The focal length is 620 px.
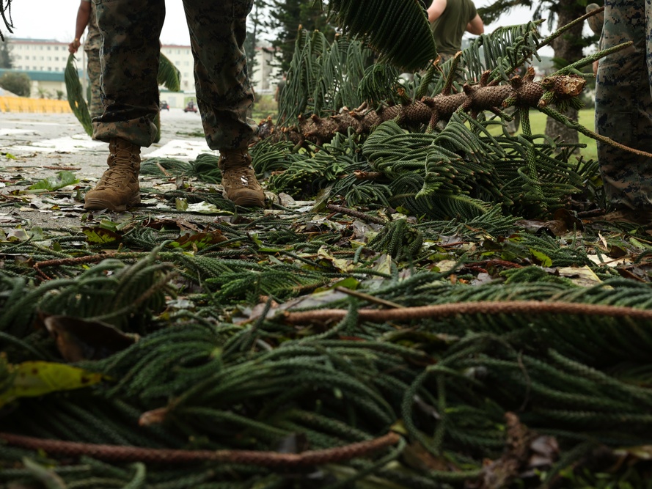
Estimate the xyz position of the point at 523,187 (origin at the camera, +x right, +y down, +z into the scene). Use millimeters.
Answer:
(801, -232, 2512)

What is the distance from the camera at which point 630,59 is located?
8.35 ft

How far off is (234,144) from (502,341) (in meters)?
2.27

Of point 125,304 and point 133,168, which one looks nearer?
point 125,304

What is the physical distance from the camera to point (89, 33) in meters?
5.21

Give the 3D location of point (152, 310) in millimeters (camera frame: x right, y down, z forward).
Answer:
(-332, 126, 1172)

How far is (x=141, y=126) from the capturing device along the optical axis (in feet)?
9.05

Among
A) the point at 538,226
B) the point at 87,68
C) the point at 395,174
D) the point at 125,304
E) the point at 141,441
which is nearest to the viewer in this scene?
the point at 141,441

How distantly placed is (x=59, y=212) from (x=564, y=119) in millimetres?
2111

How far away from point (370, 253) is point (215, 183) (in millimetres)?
2164

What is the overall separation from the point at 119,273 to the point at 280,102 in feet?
12.5

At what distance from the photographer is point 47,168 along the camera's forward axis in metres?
4.24

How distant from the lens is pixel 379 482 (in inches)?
30.1

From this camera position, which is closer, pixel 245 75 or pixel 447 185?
pixel 447 185

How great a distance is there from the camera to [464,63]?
146 inches

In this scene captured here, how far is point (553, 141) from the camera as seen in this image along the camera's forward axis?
2672 mm

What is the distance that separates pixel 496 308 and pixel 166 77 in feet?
21.9

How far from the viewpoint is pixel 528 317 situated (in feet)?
3.29

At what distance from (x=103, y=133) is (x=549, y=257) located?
6.38ft

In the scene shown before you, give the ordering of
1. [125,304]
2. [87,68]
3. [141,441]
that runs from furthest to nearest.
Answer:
[87,68] → [125,304] → [141,441]

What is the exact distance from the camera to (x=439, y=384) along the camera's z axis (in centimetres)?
91

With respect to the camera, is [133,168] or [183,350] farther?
[133,168]

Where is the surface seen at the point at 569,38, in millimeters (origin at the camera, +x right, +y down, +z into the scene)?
(2892, -2448, 7350)
